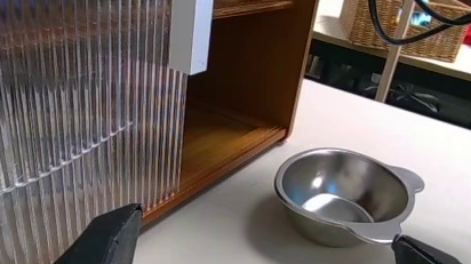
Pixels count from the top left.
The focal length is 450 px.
5cm of clearance, enough for the metal bowl? Answer yes or no.
no

Say the depth of the wicker basket. Report lengths in cm.
107.1

Report the depth value at the metal bowl. Report lengths in cm.
44.1

How far apart are the metal bowl at pixel (348, 199) and the wicker basket at pixel (441, 47) in real space, point to point? Report lengths in cm.
82.0

